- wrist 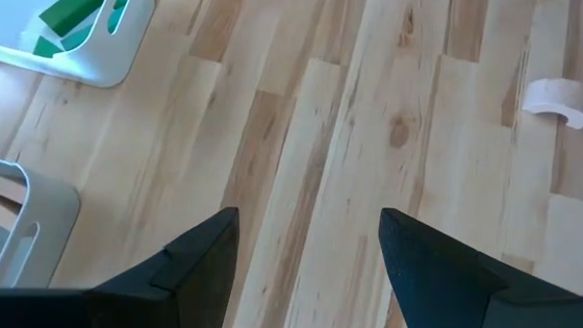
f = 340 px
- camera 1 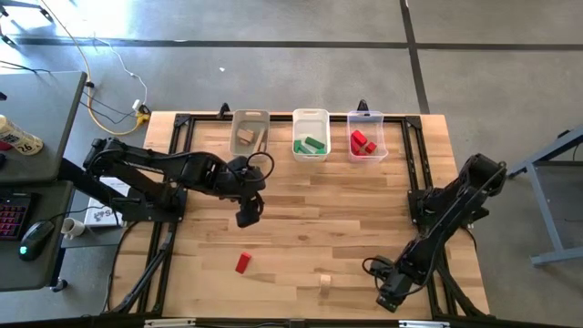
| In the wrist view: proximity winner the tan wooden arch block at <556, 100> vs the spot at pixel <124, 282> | spot at pixel <124, 282> |
